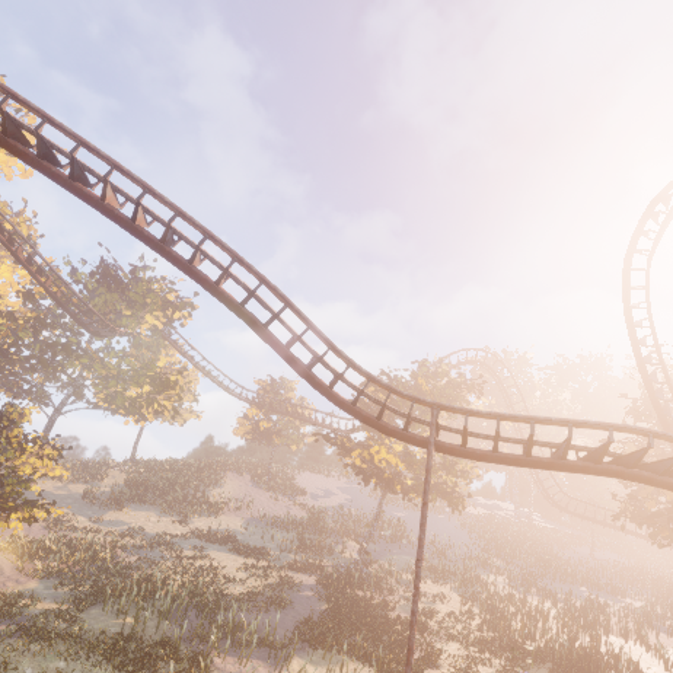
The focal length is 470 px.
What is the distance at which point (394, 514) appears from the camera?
5375 cm

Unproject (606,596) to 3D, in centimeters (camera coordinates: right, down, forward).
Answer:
(2246, 2151, 3726)

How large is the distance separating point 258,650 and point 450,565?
77.1 ft

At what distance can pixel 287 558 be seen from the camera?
112 feet

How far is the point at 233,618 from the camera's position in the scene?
2094 centimetres

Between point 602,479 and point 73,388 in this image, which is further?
point 602,479

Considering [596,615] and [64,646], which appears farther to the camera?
[596,615]

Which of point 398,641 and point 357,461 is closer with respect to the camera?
point 398,641

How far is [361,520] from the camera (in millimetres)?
45262

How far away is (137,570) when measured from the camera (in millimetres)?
26793

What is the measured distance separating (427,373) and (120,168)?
83.7 feet

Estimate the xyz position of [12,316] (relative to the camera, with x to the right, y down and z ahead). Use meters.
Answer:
(-24.55, -1.53, 38.03)

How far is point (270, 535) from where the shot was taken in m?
39.1

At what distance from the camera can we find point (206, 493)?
4552 centimetres

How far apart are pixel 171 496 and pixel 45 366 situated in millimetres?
16773

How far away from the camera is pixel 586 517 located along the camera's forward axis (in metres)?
44.4

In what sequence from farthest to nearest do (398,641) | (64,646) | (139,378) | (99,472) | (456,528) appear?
(456,528) > (99,472) > (139,378) > (398,641) > (64,646)

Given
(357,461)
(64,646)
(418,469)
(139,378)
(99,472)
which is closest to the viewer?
(64,646)

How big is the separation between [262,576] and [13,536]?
13.5 metres

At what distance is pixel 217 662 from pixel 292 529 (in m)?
22.7

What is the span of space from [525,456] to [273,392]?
47992mm

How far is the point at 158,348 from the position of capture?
5486 centimetres

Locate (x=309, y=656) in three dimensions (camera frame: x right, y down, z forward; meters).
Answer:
(-0.99, 13.22, 19.82)
